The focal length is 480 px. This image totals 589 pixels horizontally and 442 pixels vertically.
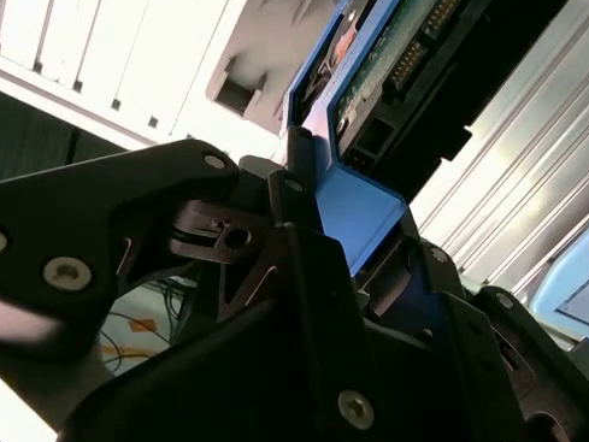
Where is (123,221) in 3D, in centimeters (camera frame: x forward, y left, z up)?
(8.8, 3.1, 0.0)

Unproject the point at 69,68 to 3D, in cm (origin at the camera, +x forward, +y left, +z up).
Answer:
(46.5, 22.0, 14.9)

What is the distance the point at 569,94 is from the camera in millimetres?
461

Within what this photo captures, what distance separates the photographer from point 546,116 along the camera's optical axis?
18.65 inches

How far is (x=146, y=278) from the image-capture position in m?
0.102

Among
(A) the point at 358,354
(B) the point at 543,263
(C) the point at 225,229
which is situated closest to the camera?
(A) the point at 358,354

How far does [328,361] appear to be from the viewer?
7.3cm

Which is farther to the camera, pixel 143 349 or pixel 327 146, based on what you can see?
pixel 143 349

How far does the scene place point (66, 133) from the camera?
138.0 centimetres

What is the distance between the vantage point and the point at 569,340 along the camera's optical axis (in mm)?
636

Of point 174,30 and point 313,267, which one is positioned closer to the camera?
point 313,267

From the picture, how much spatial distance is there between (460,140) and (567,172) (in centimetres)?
45.9

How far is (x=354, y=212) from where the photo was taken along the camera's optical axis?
0.432 feet

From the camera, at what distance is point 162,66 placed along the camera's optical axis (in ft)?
1.515

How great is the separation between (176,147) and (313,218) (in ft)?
0.114

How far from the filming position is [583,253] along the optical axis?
0.511 metres

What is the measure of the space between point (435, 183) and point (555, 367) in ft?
1.417

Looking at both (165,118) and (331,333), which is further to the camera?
(165,118)

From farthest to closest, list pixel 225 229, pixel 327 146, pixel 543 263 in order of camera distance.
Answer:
pixel 543 263
pixel 327 146
pixel 225 229

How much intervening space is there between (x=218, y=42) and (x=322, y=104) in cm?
31.6

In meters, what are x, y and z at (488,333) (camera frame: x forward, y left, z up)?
(0.098, -0.040, -0.023)

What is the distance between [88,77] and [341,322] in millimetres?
470
